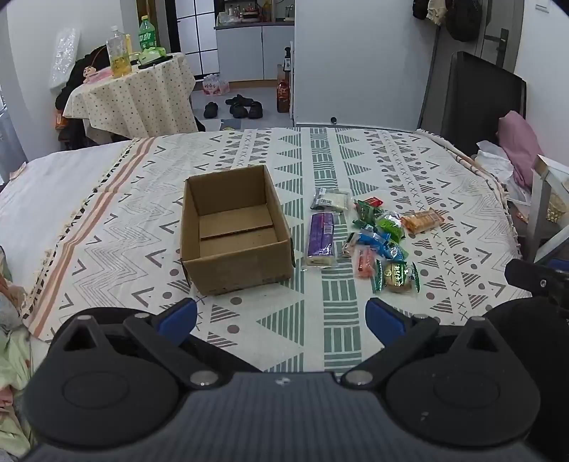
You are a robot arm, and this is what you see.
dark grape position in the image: not in this picture
